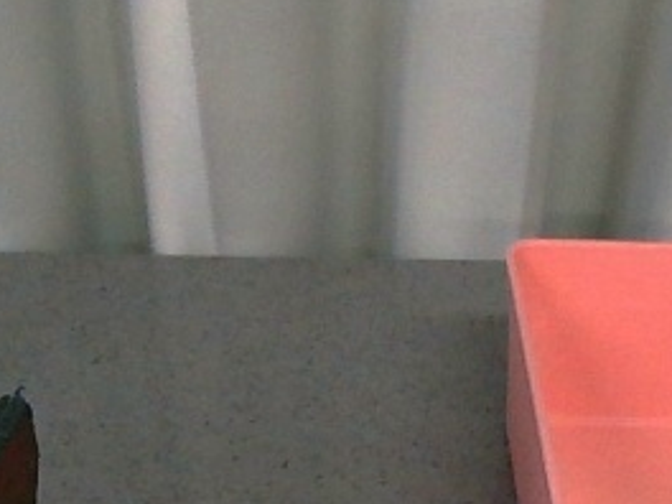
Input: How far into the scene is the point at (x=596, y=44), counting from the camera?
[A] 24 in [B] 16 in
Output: A
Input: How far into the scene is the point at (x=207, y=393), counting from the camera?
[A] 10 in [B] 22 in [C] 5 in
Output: B
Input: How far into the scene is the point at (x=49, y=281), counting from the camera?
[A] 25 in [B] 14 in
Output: A
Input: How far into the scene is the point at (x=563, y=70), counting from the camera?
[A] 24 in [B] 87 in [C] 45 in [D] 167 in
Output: A
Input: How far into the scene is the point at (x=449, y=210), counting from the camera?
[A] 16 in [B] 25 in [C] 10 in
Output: B
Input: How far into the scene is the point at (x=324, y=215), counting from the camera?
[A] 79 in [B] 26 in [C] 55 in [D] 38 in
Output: B
